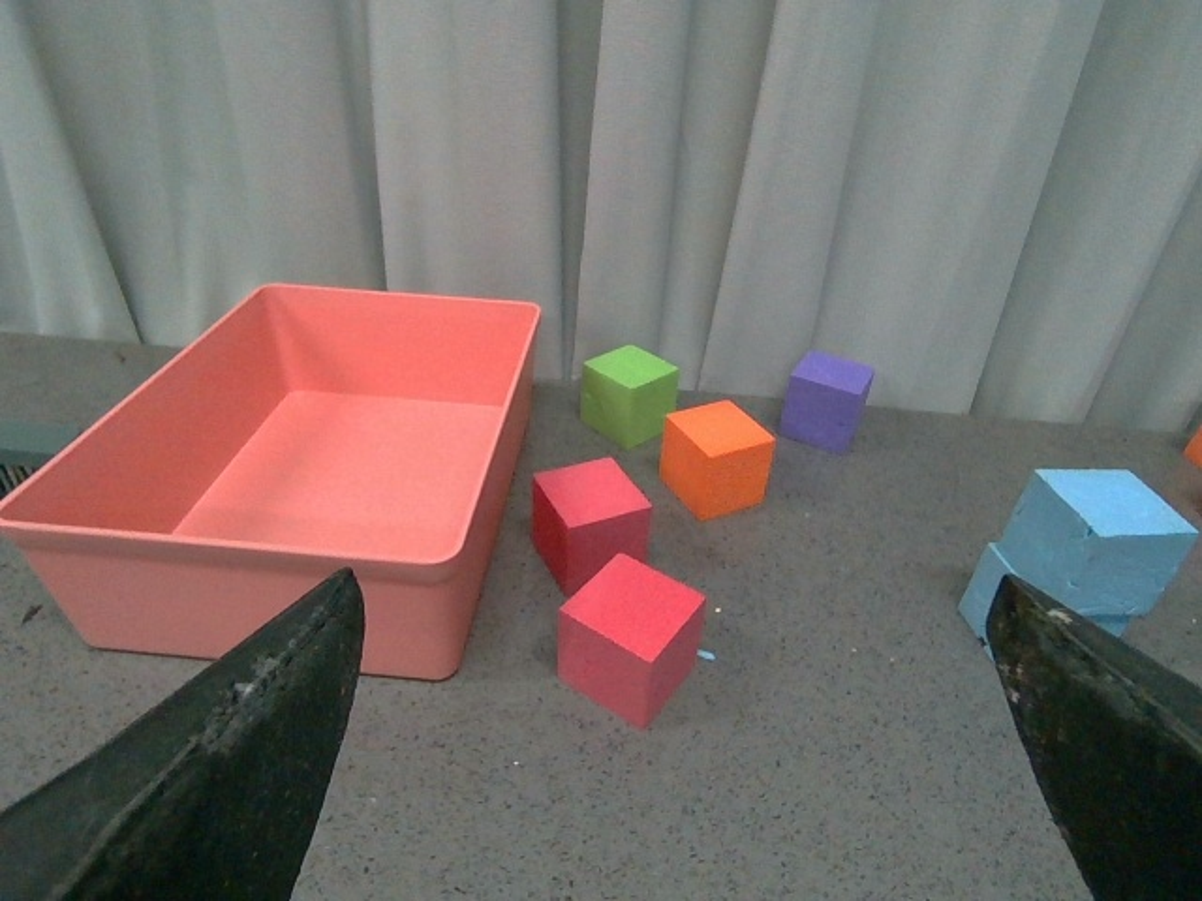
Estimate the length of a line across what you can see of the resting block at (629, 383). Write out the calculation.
Real size ~ 8.1 cm
Opposite edges: (604, 432), (647, 351)
Size in the image = sqrt((647 - 604)**2 + (432 - 351)**2) = 92 px
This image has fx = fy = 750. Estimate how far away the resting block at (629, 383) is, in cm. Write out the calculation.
Distance from the camera = focal length * real size / size in the image = 750 * 8.1 / 92 = 66.0 cm
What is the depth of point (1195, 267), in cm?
65.5
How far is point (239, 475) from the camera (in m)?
0.587
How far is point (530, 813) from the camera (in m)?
0.369
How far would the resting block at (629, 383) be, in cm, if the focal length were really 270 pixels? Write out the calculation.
Distance from the camera = focal length * real size / size in the image = 270 * 8.1 / 92 = 23.8 cm
